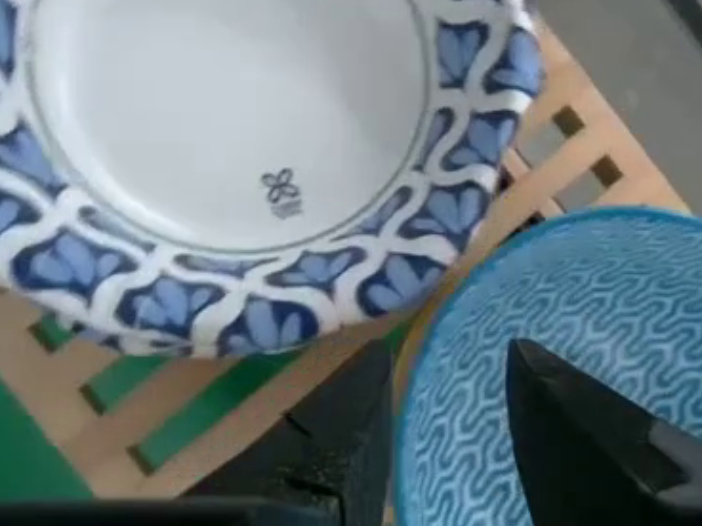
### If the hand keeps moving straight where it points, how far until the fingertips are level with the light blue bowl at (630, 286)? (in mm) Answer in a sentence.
The remaining forward travel before the fingers are even with the light blue bowl at (630, 286) is 71 mm.

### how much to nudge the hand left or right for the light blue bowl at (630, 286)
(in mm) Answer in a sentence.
The off-center distance of the light blue bowl at (630, 286) from the gripper centerline is 54 mm to the right.

